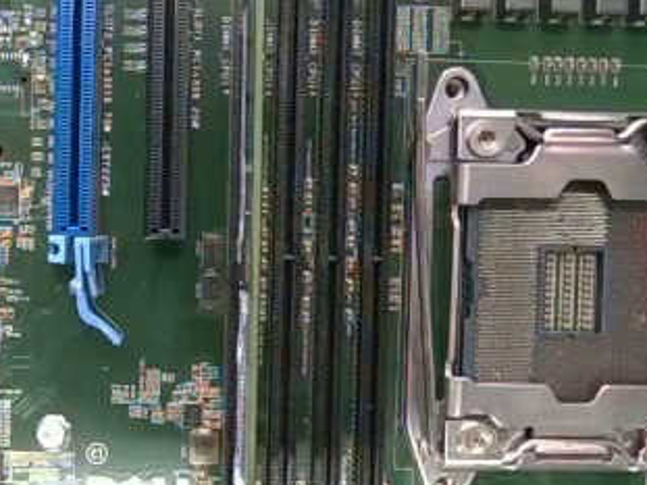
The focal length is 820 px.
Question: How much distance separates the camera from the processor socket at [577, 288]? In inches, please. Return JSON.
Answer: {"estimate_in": 7.9}

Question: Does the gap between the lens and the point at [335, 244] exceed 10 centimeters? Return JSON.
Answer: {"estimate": true}

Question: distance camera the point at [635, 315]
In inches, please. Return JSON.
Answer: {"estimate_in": 8.0}

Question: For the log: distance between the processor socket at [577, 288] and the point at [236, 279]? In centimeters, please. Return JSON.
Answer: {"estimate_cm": 8.0}

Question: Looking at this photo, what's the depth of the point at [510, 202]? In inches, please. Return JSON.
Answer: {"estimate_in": 7.8}

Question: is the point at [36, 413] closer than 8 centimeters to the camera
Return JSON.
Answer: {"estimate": false}

